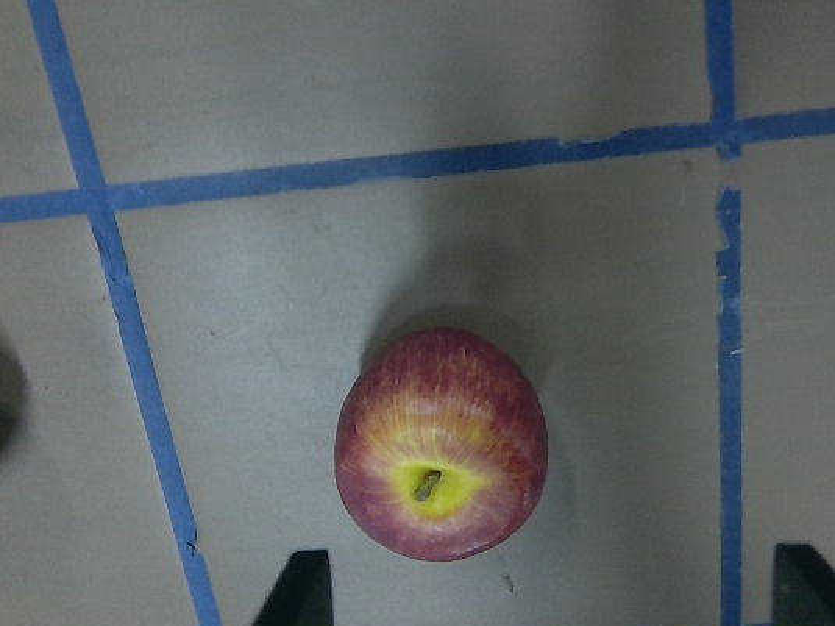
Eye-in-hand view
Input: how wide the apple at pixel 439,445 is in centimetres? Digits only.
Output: 7.5
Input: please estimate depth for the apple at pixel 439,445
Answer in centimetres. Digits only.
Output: 24.5
